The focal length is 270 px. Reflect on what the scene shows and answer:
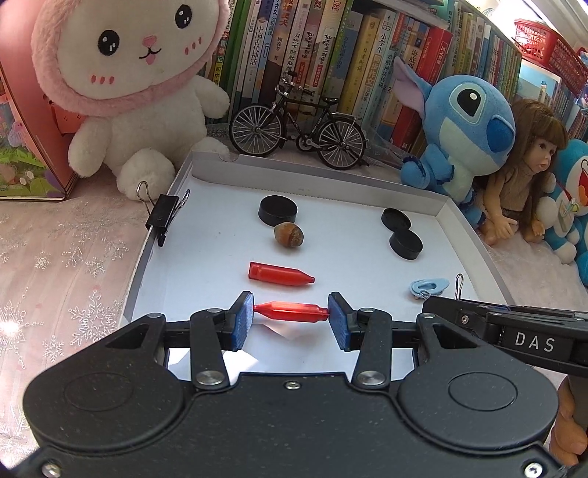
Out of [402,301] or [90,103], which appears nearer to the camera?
[90,103]

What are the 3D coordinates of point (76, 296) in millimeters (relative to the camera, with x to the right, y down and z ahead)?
(-148, 45, 141)

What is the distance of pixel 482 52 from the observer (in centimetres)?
30.8

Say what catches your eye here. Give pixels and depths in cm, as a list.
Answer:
- white tray (368,180): 27.6 cm
- black disc (278,210): 23.5 cm
- red cap (291,311): 15.5 cm
- nut (289,234): 21.0 cm

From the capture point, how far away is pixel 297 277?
0.19m

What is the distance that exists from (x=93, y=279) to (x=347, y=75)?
15.18 inches

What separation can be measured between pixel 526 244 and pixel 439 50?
1.122 ft

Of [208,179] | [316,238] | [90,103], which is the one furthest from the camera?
[208,179]

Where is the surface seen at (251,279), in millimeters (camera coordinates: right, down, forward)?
(-29, 33, 189)

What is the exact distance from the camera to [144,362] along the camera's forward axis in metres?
0.06

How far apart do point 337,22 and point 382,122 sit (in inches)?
6.62

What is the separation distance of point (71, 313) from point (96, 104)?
15.0 centimetres

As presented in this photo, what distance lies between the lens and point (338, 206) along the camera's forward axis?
10.98 inches

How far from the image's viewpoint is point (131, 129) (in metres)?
0.20

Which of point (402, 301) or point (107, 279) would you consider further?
point (402, 301)

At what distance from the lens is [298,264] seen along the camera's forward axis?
0.21m

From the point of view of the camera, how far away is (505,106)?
23.0 centimetres

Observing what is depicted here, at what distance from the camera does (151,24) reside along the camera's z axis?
12.1 centimetres
